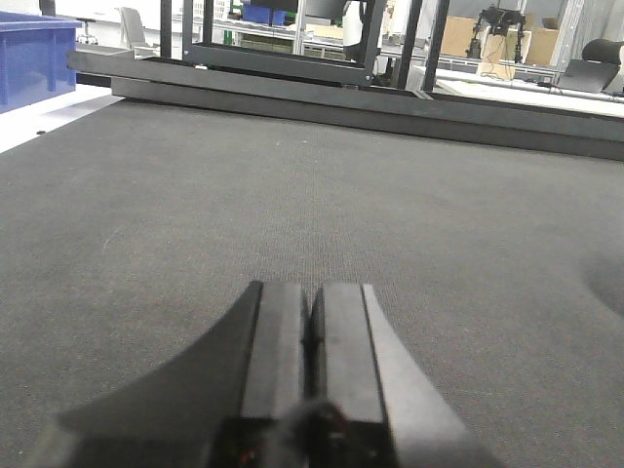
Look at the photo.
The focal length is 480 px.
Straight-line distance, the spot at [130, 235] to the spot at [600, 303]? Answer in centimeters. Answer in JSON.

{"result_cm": 43.4}

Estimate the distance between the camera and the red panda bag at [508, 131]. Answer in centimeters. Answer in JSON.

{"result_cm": null}

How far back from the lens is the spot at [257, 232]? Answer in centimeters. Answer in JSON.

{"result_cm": 49.3}

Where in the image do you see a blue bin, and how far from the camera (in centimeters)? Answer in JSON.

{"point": [34, 54], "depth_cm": 96.3}

